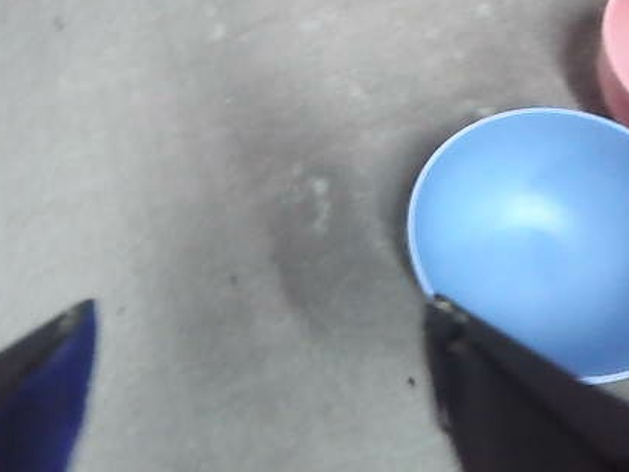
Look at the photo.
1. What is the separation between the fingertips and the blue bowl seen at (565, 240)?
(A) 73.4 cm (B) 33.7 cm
B
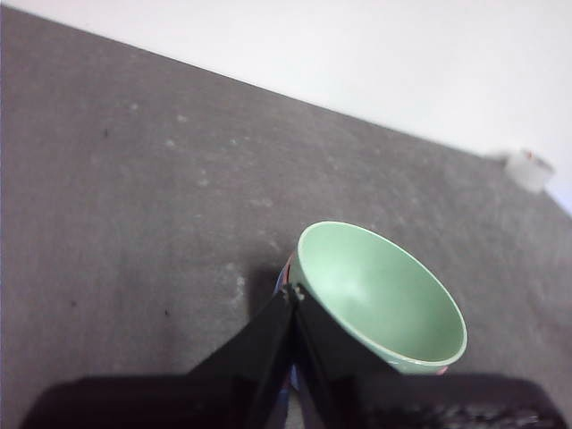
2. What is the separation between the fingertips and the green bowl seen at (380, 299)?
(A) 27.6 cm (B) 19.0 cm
A
